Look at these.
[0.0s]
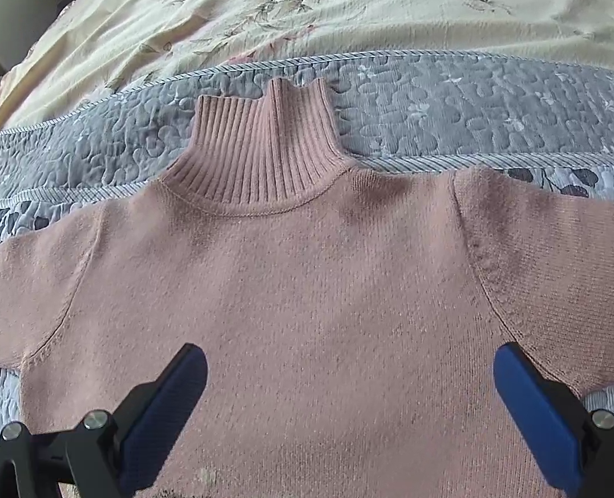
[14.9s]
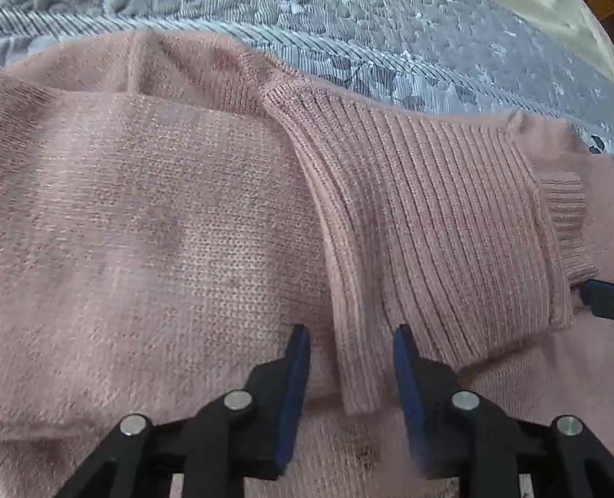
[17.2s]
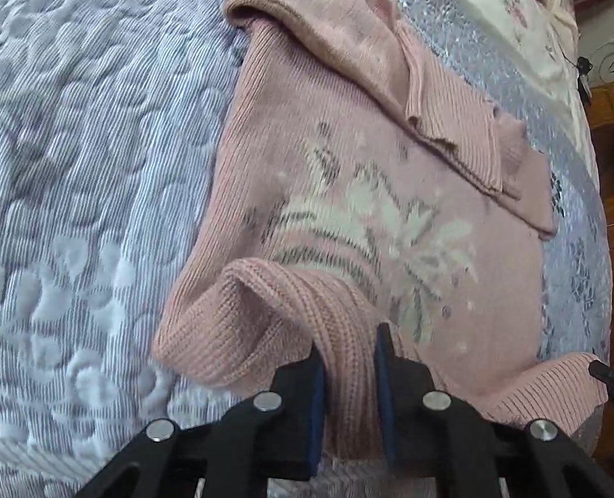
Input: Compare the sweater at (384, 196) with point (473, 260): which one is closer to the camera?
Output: The sweater at (384, 196)
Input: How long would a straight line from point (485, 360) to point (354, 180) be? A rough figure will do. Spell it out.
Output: Nine inches
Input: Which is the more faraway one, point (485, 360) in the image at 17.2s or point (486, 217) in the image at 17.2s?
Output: Point (486, 217) in the image at 17.2s
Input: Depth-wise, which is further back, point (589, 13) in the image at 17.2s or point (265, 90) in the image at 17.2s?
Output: Point (589, 13) in the image at 17.2s
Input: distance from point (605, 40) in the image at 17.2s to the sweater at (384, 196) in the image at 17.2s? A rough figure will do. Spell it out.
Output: Ninety-four inches
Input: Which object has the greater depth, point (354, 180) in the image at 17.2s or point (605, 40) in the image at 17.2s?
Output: Point (605, 40) in the image at 17.2s
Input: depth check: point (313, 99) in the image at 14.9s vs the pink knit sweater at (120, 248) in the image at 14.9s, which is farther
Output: Point (313, 99) in the image at 14.9s
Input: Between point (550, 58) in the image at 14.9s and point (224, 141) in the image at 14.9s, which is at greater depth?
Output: Point (550, 58) in the image at 14.9s
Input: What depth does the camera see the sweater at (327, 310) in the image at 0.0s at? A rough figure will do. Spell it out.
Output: Nine inches
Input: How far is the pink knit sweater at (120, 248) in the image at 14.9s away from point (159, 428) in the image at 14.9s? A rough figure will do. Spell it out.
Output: Three inches
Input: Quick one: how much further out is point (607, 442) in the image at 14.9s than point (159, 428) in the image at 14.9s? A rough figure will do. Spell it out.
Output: Four inches
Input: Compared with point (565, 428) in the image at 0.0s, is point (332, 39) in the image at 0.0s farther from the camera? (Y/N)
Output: Y
